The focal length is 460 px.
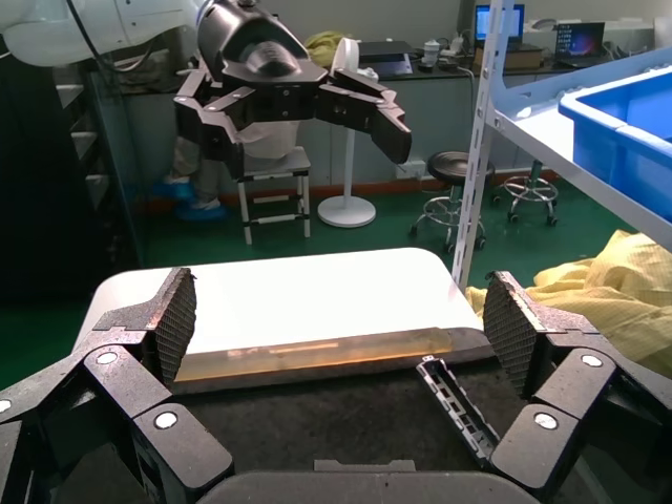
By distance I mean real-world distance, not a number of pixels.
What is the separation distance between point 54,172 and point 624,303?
5.932 ft

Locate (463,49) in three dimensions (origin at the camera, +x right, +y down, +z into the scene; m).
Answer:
(0.815, -1.298, 2.980)

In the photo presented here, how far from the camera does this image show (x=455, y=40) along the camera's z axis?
2949mm

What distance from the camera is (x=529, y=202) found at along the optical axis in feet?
9.066

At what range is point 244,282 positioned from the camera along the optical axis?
73.6cm

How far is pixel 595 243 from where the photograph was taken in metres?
2.422

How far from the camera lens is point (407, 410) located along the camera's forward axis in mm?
517

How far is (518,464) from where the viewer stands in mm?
73

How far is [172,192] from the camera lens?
2.448 metres

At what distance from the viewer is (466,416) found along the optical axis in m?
0.511

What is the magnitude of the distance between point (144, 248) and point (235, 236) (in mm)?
461

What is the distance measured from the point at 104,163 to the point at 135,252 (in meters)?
0.444

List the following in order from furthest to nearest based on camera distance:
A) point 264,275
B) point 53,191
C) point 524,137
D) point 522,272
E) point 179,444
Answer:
point 522,272 → point 53,191 → point 264,275 → point 524,137 → point 179,444

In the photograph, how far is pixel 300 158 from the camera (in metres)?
2.236

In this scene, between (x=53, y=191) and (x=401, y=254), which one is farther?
(x=53, y=191)

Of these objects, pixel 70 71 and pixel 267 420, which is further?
pixel 70 71

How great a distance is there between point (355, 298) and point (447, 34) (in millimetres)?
2716

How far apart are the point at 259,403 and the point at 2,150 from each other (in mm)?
1622

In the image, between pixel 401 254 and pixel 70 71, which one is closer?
pixel 401 254

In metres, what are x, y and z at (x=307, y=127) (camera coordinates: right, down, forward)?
(-0.161, -0.681, 2.510)

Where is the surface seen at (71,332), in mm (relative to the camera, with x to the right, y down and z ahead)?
(-1110, 338, 1862)

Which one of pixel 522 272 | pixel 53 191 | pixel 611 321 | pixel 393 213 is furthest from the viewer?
pixel 393 213

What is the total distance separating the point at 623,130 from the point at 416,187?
8.148ft
